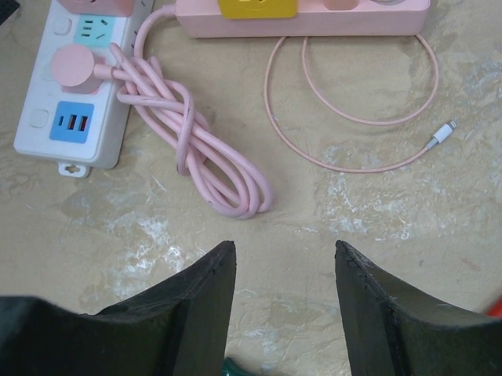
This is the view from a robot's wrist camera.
If the goal is to get the white power strip nearer the photo's vertical midline, should I tap its left or right side?
Answer:
Left
From the camera's view, which of the two is not the rightmost: the pink power block at pixel (x=394, y=17) or the white power strip?
Answer:
The white power strip
